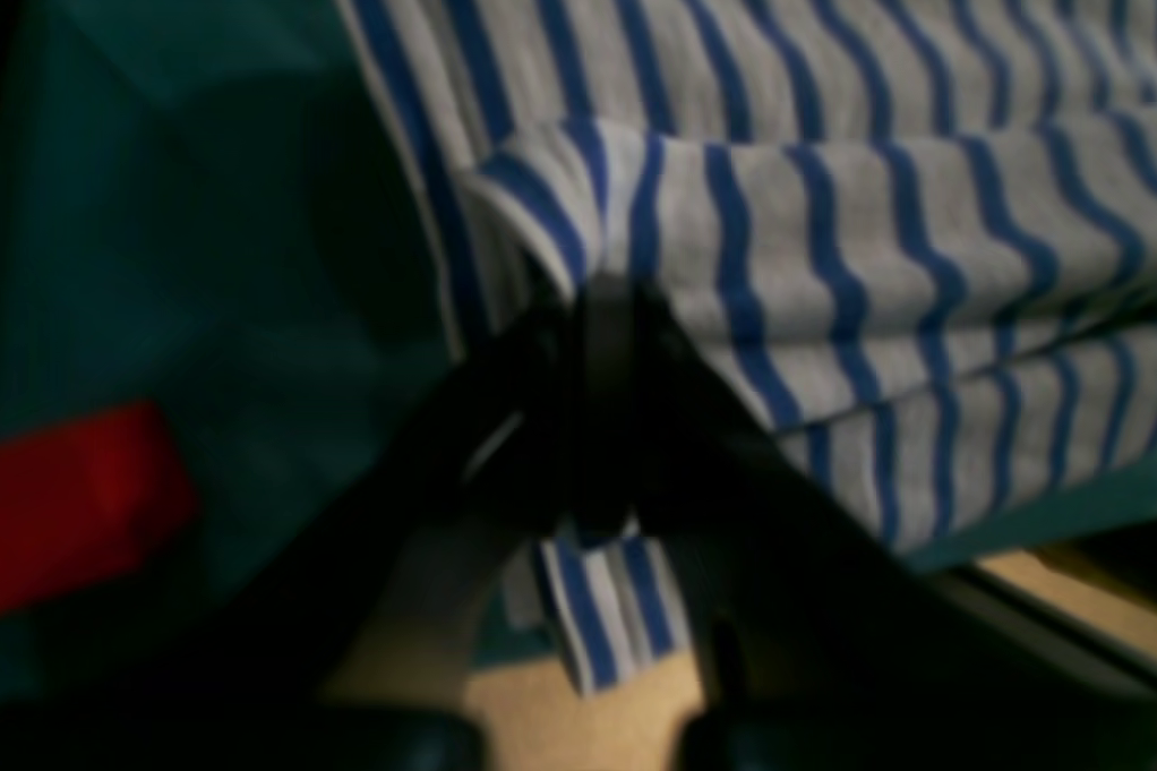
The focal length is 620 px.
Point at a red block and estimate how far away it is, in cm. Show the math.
Position in the image: (56, 504)
Endpoints: (36, 433), (86, 585)
Size in the image = sqrt((86 - 36)^2 + (585 - 433)^2) = 160 px
True size: about 3.1 cm
Depth = focal length * true size / size in the image = 620 * 3.1 / 160 = 12.0 cm
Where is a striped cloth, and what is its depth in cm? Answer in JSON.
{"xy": [941, 164], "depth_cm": 14.9}
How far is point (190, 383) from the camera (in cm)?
14.4
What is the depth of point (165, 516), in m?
0.13
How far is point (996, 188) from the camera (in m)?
0.15
